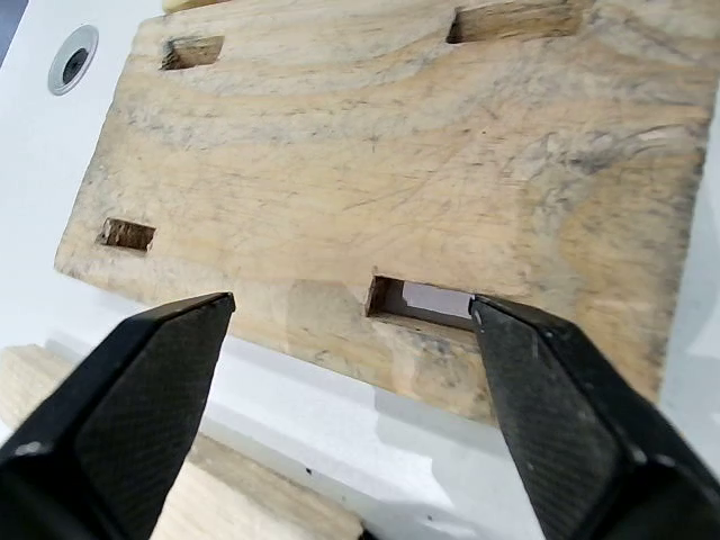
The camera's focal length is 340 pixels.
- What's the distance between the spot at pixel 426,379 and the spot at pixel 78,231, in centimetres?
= 17.7
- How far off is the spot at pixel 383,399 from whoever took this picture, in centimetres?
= 12.2
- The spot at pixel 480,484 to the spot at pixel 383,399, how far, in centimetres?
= 3.9
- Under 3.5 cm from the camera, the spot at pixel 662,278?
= Nope
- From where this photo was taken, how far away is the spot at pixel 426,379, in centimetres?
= 9.3
